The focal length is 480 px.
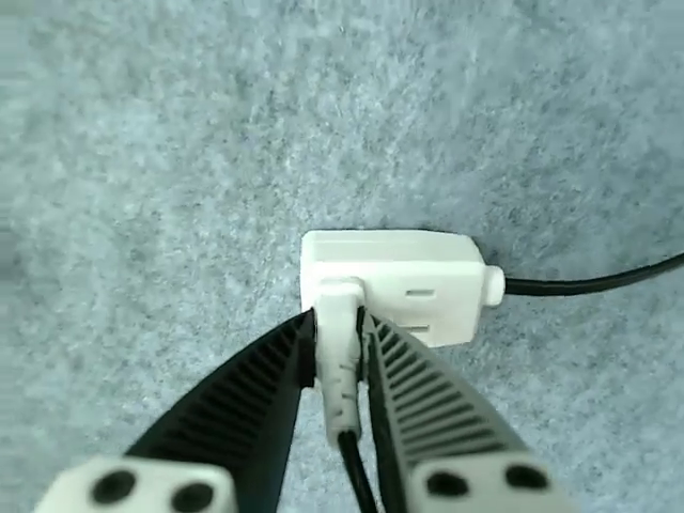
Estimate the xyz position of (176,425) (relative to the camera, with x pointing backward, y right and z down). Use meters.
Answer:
(-0.086, -0.029, 0.030)

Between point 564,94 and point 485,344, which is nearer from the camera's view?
point 564,94

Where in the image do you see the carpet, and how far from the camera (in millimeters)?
(161, 139), 92 millimeters

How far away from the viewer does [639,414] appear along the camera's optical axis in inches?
7.62

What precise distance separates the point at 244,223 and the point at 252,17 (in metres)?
0.04

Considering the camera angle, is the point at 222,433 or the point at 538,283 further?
the point at 538,283

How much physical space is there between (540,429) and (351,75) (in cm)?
14.7

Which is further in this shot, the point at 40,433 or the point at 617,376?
the point at 617,376

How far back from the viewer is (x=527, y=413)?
17.1 cm

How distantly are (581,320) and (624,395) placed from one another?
0.175 ft

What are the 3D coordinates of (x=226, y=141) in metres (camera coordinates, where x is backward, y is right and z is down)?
(-0.096, -0.023, -0.023)

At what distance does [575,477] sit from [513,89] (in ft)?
0.56

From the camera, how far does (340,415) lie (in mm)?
107

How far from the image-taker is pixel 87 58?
0.08m

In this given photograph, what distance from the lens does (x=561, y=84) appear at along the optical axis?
112 millimetres

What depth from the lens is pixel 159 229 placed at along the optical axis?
100 mm

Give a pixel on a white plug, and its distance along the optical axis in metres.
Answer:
(341,359), 0.113 metres

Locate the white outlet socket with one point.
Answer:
[418,283]

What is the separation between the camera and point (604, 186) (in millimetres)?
131

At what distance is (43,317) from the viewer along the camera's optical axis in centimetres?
10.2
